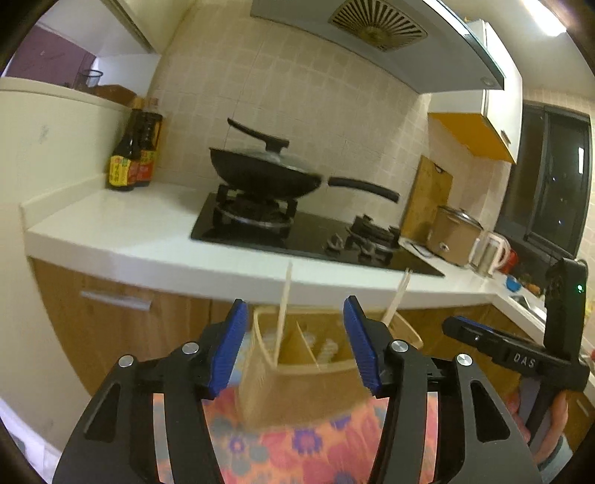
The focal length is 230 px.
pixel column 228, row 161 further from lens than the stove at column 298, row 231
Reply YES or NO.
NO.
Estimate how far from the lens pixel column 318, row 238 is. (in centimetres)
59.1
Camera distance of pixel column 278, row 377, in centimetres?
15.0
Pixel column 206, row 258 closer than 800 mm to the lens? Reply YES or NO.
YES.
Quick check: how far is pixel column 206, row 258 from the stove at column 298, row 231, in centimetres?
29.8
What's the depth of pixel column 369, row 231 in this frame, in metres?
0.736
